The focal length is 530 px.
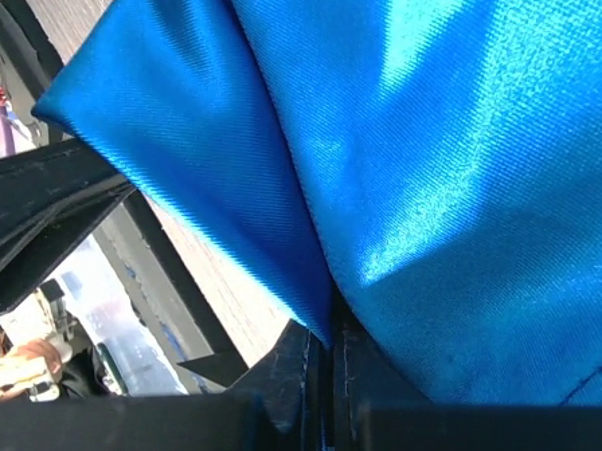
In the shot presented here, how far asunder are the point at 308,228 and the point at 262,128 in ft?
0.079

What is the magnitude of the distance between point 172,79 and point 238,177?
23 millimetres

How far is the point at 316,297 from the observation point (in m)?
0.118

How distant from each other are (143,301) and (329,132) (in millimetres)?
284

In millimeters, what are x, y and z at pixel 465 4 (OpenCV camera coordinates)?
(23, -31, 74)

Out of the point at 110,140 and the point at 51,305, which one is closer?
the point at 110,140

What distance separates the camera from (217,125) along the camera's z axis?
4.42 inches

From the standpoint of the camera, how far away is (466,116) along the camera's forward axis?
0.265 feet

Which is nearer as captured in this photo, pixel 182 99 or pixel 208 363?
pixel 182 99

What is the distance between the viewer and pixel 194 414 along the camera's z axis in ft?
0.110

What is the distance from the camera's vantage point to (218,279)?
23.0cm

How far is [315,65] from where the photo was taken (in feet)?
0.334

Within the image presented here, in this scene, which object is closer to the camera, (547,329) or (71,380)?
(547,329)

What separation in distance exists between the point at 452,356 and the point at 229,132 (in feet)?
0.213

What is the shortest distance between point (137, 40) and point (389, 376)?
0.082 meters

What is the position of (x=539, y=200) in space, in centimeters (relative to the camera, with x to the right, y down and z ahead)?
(3.6, -0.4, 7.7)

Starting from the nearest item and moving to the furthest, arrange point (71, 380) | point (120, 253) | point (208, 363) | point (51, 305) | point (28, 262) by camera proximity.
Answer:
point (28, 262), point (208, 363), point (120, 253), point (51, 305), point (71, 380)

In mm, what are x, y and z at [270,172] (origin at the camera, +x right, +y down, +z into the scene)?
(-6, -11, 115)

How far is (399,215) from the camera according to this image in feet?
0.323

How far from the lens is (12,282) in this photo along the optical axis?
135 mm

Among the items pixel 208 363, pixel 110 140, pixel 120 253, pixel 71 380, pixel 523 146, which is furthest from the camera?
pixel 71 380

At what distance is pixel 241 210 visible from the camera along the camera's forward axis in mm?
113

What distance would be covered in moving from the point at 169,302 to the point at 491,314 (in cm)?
24.9
